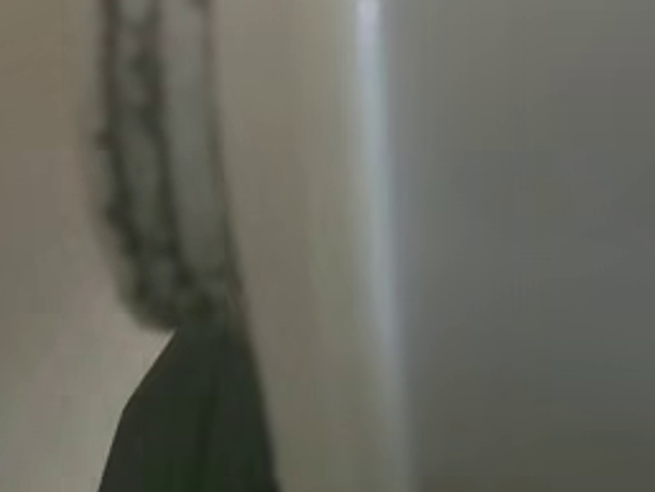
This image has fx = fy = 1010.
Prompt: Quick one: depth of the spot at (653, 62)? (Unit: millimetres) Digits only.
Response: 51

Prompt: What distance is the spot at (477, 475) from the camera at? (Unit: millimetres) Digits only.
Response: 55

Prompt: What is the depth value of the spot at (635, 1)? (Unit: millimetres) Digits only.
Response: 51

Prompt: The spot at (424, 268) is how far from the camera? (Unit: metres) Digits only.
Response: 0.053

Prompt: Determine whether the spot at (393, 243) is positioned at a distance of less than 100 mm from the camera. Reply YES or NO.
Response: YES.

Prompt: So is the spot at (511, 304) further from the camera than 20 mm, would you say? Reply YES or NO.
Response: YES.

